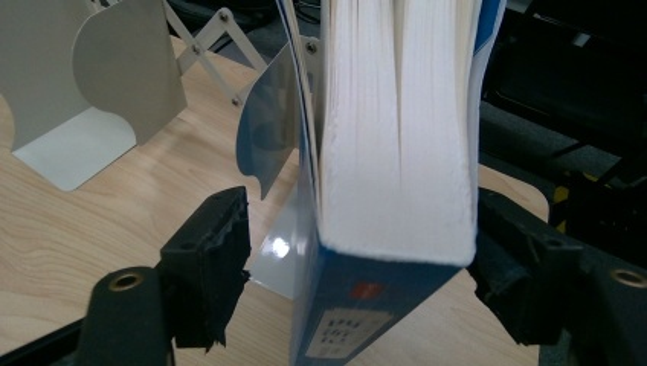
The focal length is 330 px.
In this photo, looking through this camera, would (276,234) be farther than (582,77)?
No

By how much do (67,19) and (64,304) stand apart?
0.266m

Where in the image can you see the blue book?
[382,221]

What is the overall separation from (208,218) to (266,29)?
1.916 meters

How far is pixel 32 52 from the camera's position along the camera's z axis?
1.018 feet

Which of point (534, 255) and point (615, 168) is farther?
point (615, 168)

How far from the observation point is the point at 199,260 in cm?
6.5

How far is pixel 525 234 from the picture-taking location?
7.0 cm

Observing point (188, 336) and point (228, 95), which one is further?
point (228, 95)

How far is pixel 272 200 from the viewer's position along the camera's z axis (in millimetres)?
344

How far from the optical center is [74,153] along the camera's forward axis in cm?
34.6

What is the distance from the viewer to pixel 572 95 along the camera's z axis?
929mm

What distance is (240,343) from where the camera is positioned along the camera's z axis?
0.264 m

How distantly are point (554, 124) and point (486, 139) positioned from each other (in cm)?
50.4

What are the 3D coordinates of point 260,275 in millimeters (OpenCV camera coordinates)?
(-56, 83, 297)

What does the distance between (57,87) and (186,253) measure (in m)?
0.392

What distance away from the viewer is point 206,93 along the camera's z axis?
42.2 cm

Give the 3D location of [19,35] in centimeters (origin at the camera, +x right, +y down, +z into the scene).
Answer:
(-27.2, -13.2, 29.6)
